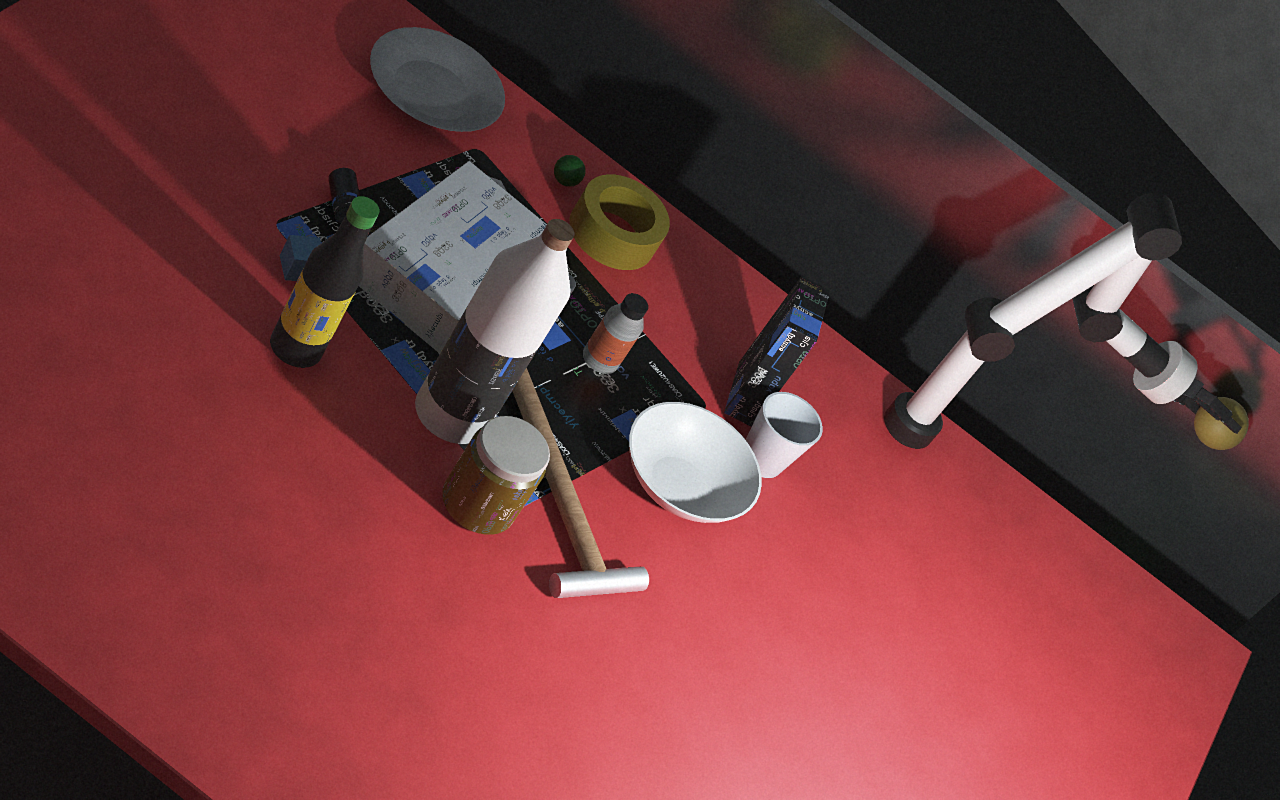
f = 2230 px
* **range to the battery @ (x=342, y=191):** 8.5 ft.
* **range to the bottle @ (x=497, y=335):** 7.6 ft.
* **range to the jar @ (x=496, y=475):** 7.6 ft.
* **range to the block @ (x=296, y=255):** 8.1 ft.
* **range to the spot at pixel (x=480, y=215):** 8.6 ft.
